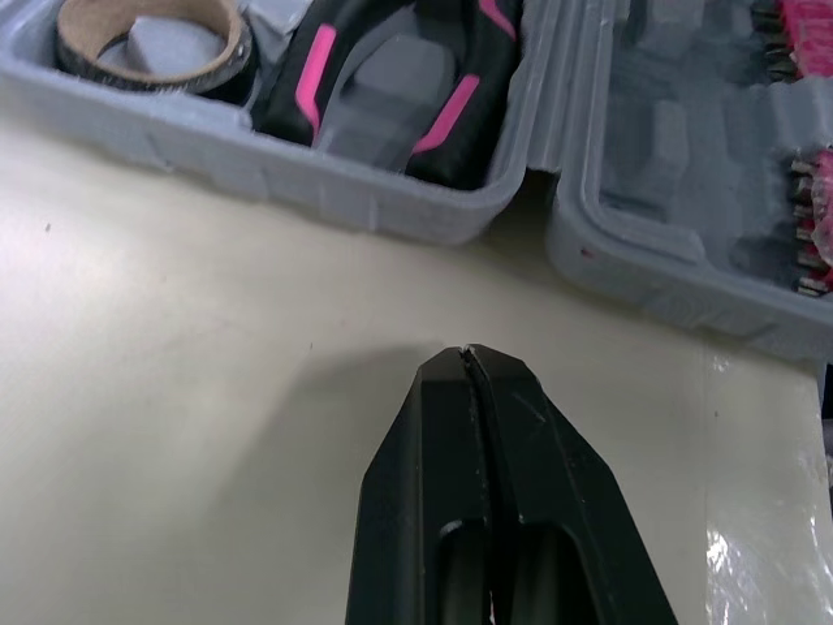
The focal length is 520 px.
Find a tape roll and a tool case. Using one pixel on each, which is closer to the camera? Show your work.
Tape roll: pixel (91, 25), depth ≈ 11.9 cm
Tool case: pixel (643, 100), depth ≈ 14.1 cm
Compare the depths: 11.9 < 14.1
Closer to the camera: tape roll
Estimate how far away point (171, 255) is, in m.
0.108
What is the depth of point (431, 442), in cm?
6.6
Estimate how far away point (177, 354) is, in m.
0.099
